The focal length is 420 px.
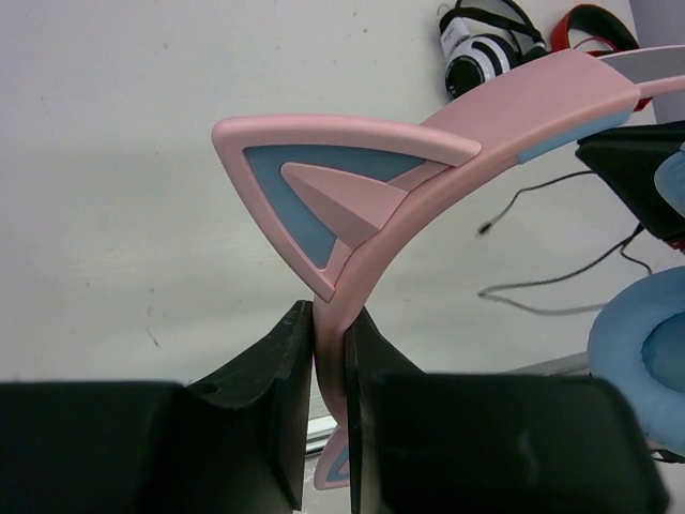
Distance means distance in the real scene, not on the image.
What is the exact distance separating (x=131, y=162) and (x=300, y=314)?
416 millimetres

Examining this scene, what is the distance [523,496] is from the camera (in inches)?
1.14

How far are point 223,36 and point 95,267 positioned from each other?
31.1cm

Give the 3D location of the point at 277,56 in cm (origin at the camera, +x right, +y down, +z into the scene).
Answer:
(-8.6, -26.1, 52.5)

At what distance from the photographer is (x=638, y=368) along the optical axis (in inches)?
6.65

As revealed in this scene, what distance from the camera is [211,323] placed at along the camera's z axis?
1.503ft

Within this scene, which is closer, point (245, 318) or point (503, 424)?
point (503, 424)

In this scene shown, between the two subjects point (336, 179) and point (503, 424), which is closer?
point (503, 424)

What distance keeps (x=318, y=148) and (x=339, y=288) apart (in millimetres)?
39

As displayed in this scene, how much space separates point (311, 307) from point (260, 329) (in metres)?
0.355

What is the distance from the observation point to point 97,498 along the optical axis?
0.029 meters

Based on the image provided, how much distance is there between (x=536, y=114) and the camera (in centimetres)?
9.1

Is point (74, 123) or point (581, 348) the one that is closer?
point (74, 123)

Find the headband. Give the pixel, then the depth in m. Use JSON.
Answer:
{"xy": [514, 102], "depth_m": 0.095}

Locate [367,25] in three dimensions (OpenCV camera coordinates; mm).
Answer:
(30, -327, 572)

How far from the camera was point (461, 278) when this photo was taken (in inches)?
22.15

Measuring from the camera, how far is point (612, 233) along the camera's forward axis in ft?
2.158

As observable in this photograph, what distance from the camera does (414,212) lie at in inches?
3.88
